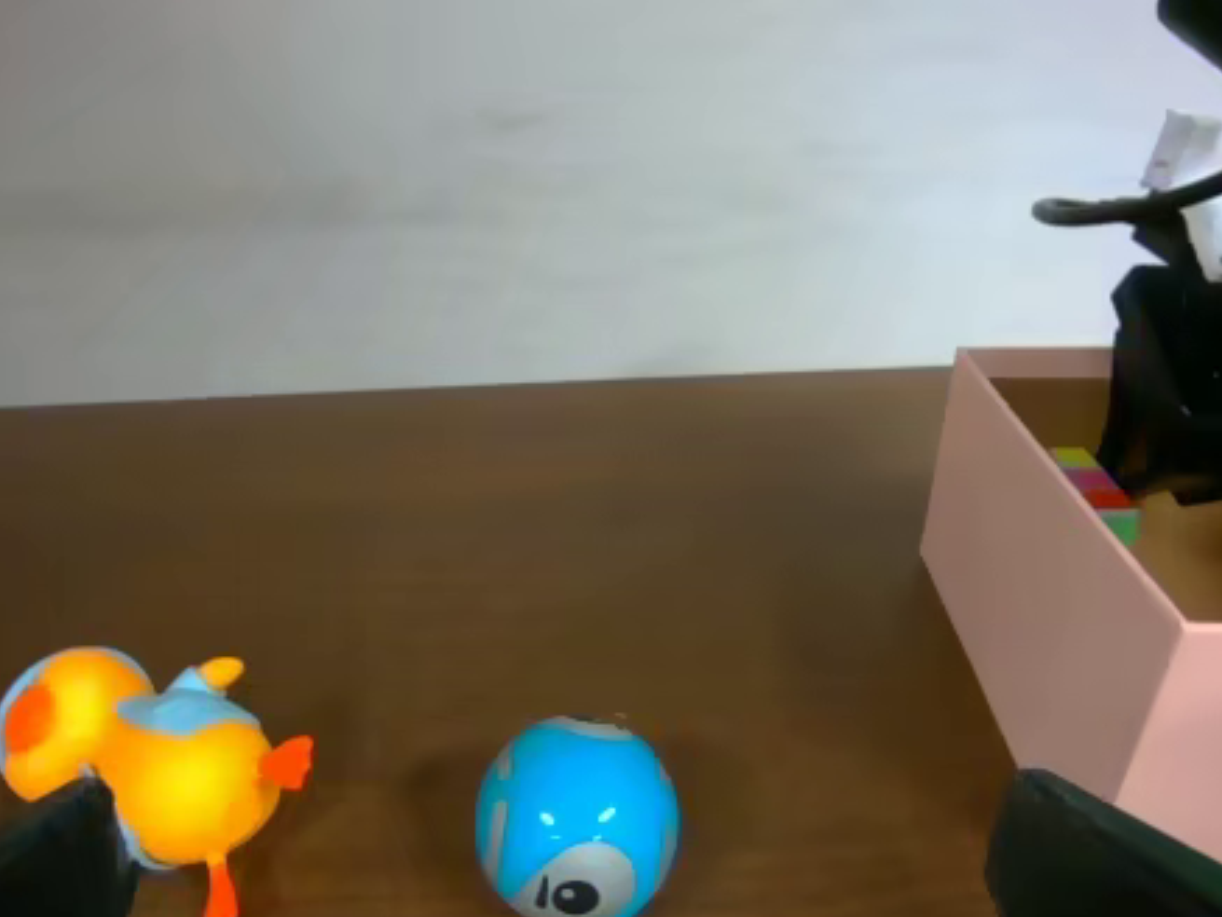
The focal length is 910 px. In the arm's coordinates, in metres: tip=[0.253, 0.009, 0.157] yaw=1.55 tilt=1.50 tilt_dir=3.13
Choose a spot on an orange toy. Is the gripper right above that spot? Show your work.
Orange toy: pixel (177, 750)
Going straight down, the gripper lands: below the picture
Offset right in the picture ≈ -0.123 m
Offset up in the picture ≈ 0.132 m
Picture right, in the arm's axes = (cos(yaw), sin(yaw)) = (cos(1.55), sin(1.55)) = (0.021, 1.000)
Picture up, in the arm's axes = (-sin(yaw), cos(yaw)) = (-1.000, 0.021)
Move = offset right × picture right + offset up × picture up = -0.123 × (0.021, 1.000) + 0.132 × (-1.000, 0.021) = (-0.135, -0.120) m
Goal = tip + move = (0.253, 0.009) + (-0.135, -0.120) = (0.118, -0.111) m
Distance to move = √((-0.135)² + (-0.120)²) = 0.181 m
Lined up (within 0.02 m)? 0.181 ≥ 0.02, so no
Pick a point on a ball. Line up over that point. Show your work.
Ball: pixel (574, 792)
Going straight down, the gripper lands: below the picture
Offset right in the picture ≈ -0.003 m
Offset up in the picture ≈ 0.107 m
Picture right, in the arm's axes = (cos(yaw), sin(yaw)) = (cos(1.55), sin(1.55)) = (0.021, 1.000)
Picture up, in the arm's axes = (-sin(yaw), cos(yaw)) = (-1.000, 0.021)
Move = offset right × picture right + offset up × picture up = -0.003 × (0.021, 1.000) + 0.107 × (-1.000, 0.021) = (-0.107, -0.001) m
Goal = tip + move = (0.253, 0.009) + (-0.107, -0.001) = (0.146, 0.008) m
Distance to move = √((-0.107)² + (-0.001)²) = 0.107 m
Lined up to begin with (within 0.02 m)? 0.107 ≥ 0.02, so no
